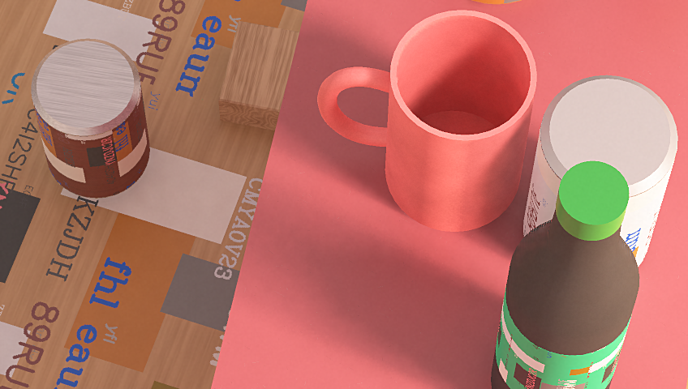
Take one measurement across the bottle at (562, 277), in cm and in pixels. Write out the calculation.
Real size ≈ 5.9 cm
Edge pixels: (509, 268), (638, 291)
Apparent size = sqrt((638 - 509)^2 + (291 - 268)^2) = 131 px
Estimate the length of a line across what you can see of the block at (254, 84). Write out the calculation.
Real size ≈ 7.3 cm
Edge pixels: (244, 124), (269, 26)
Apparent size = sqrt((269 - 244)^2 + (124 - 26)^2) = 101 px
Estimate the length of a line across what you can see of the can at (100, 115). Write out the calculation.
Real size ≈ 7.3 cm
Edge pixels: (39, 130), (143, 106)
Apparent size = sqrt((143 - 39)^2 + (130 - 106)^2) = 107 px
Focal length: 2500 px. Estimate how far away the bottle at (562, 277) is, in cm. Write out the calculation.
Distance = focal length * real size / apparent size = 2500 * 5.9 / 131 = 112.6 cm
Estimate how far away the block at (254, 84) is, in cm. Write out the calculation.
Distance = focal length * real size / apparent size = 2500 * 7.3 / 101 = 180.7 cm
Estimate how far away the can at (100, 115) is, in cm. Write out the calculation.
Distance = focal length * real size / apparent size = 2500 * 7.3 / 107 = 170.6 cm
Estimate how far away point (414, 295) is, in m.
1.293
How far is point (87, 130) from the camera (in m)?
1.679
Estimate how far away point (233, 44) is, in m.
1.791
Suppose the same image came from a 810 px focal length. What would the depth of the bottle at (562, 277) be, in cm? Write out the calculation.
Distance = focal length * real size / apparent size = 810 * 5.9 / 131 = 36.5 cm
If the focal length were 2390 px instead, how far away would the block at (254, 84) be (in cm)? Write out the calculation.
Distance = focal length * real size / apparent size = 2390 * 7.3 / 101 = 172.7 cm
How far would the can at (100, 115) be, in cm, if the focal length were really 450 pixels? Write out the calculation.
Distance = focal length * real size / apparent size = 450 * 7.3 / 107 = 30.7 cm
